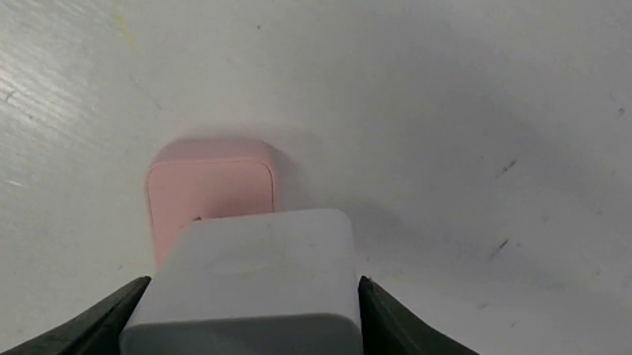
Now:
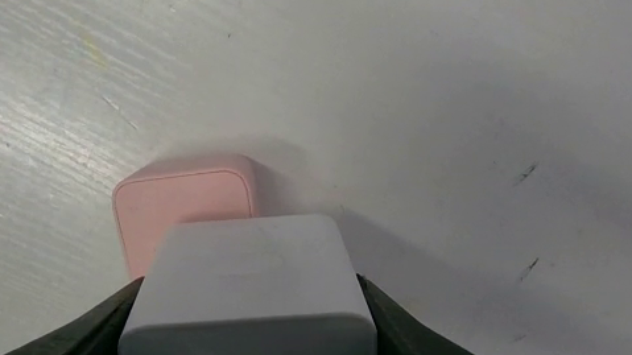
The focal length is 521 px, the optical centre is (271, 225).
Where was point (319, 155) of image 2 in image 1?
[332, 142]
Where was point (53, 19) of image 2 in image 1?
out of view
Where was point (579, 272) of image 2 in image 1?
[540, 252]
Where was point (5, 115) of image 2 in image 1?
[30, 88]
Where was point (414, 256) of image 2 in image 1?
[406, 235]
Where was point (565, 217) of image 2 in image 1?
[534, 206]
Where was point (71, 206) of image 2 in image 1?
[93, 179]
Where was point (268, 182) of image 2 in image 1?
[283, 165]
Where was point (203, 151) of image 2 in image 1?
[225, 133]
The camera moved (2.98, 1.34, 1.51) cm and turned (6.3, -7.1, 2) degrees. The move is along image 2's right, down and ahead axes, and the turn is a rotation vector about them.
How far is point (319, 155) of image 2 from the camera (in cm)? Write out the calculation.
Match in image 1: (332, 142)
Lens distortion: small
Corrected for the turn = (332, 142) rotated by (-6.3, 7.1, -2) degrees = (396, 196)
Parallax in x = 396 - 319 = 77 px
Pixels from centre = 396 - 271 = 125 px
Depth = (focal length * move right - pixels from centre * move ahead) / parallax = (521 * 2.98 - 125 * 1.51) / 77 = (1552.58 - 188.75) / 77 = 1363.83 / 77 = 17.7 cm
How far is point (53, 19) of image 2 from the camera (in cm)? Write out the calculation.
Match in image 1: out of view, so can't triangulate
Estimated depth: about 16.8 cm
